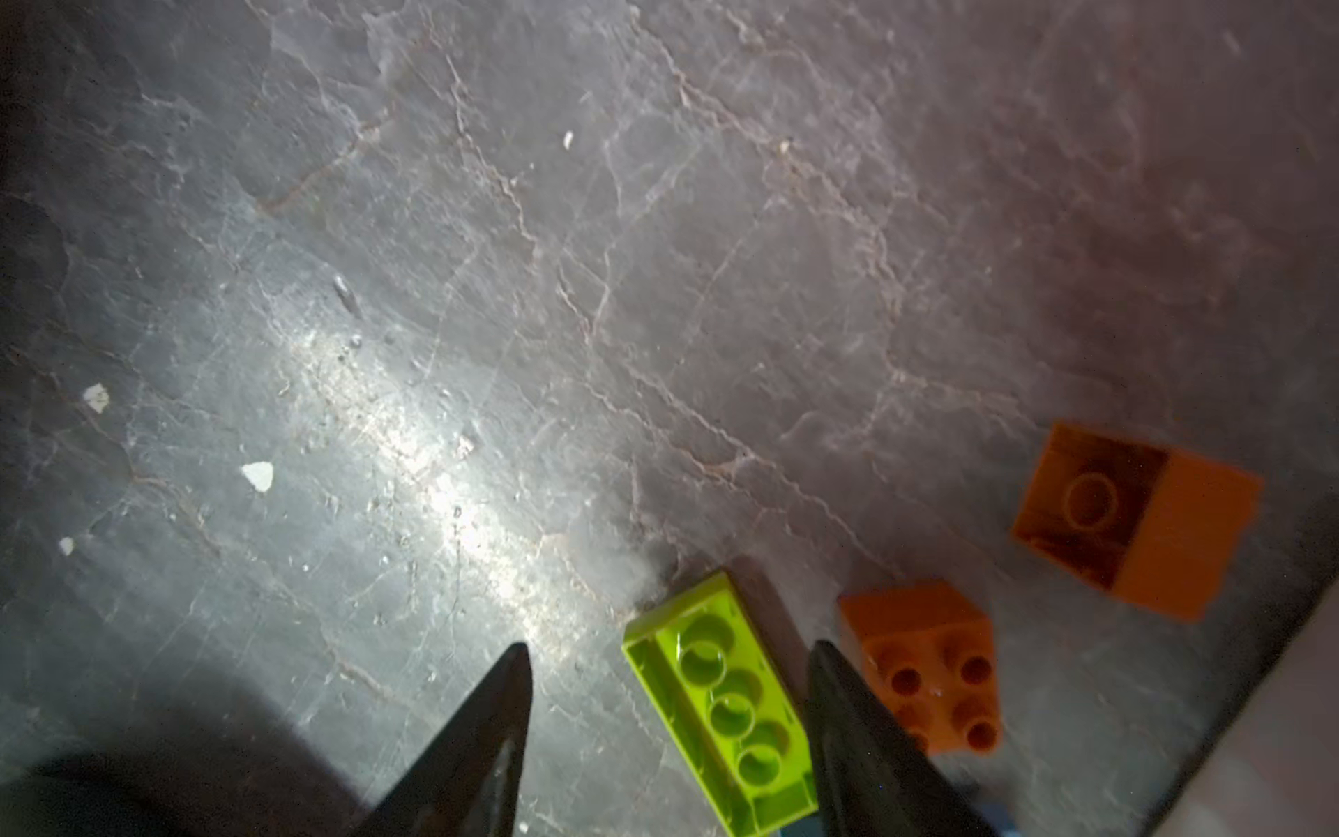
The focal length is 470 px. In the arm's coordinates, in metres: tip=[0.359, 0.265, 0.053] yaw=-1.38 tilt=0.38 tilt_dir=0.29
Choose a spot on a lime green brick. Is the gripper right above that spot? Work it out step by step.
Lime green brick: at (694, 652)
Spot straight below the gripper: (660, 592)
Offset right in the picture ≈ 0.009 m
Offset up in the picture ≈ -0.015 m
Picture right, in the arm's axes = (cos(yaw), sin(yaw)) = (cos(-1.38), sin(-1.38)) = (0.190, -0.982)
Picture up, in the arm's axes = (-sin(yaw), cos(yaw)) = (0.982, 0.190)
Move = offset right × picture right + offset up × picture up = 0.009 × (0.190, -0.982) + (-0.015) × (0.982, 0.190) = (-0.013, -0.012) m
Goal = tip + move = (0.359, 0.265) + (-0.013, -0.012) = (0.346, 0.253) m
Distance to move = √((-0.013)² + (-0.012)²) = 0.018 m
Lined up (within 0.02 m)? 0.018 < 0.02, so yes
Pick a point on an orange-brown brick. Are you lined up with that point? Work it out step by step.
Orange-brown brick: at (1137, 513)
Spot straight below the gripper: (660, 592)
Offset right in the picture ≈ 0.105 m
Offset up in the picture ≈ 0.028 m
Picture right, in the arm's axes = (cos(yaw), sin(yaw)) = (cos(-1.38), sin(-1.38)) = (0.190, -0.982)
Picture up, in the arm's axes = (-sin(yaw), cos(yaw)) = (0.982, 0.190)
Move = offset right × picture right + offset up × picture up = 0.105 × (0.190, -0.982) + 0.028 × (0.982, 0.190) = (0.047, -0.098) m
Goal = tip + move = (0.359, 0.265) + (0.047, -0.098) = (0.406, 0.167) m
Distance to move = √(0.047² + (-0.098)²) = 0.109 m
Lined up (within 0.02 m)? 0.109 ≥ 0.02, so no
